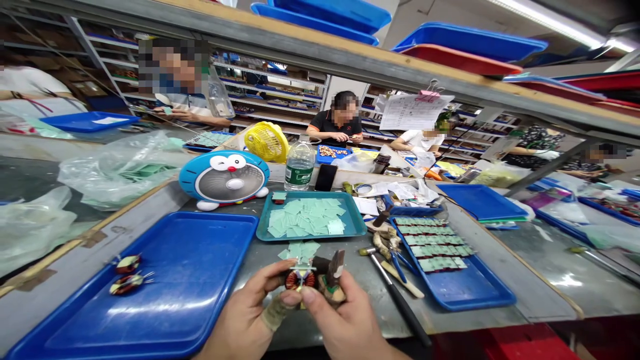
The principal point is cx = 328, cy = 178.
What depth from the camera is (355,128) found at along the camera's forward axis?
1.374 metres

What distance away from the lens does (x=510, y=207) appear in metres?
0.801

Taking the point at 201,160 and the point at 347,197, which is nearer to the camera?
the point at 201,160

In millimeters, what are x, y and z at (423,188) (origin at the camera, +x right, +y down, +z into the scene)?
(451, 66, 750)

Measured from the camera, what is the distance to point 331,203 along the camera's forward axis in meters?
0.635

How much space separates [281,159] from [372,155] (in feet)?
2.411

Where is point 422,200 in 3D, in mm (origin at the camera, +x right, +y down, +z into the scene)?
(422, 132, 709)

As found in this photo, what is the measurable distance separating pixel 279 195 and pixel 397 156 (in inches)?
33.31

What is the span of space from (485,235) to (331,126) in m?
1.216

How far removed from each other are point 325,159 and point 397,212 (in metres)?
0.595

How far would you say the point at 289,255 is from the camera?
0.430 metres

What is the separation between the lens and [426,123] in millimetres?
382

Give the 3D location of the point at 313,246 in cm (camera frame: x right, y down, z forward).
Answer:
(-4.4, 27.2, 47.6)

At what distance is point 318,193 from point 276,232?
0.247 m

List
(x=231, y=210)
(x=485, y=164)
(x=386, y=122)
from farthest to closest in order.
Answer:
(x=485, y=164)
(x=231, y=210)
(x=386, y=122)

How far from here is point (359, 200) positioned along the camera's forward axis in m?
0.673

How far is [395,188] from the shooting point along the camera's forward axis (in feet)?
2.409

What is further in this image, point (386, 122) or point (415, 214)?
point (415, 214)

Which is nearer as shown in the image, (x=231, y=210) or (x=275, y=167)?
(x=231, y=210)

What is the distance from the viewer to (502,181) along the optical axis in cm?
93.4

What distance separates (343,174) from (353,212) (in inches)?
8.89

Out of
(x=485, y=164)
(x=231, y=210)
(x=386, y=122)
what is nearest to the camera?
(x=386, y=122)

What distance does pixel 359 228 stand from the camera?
52.5 cm
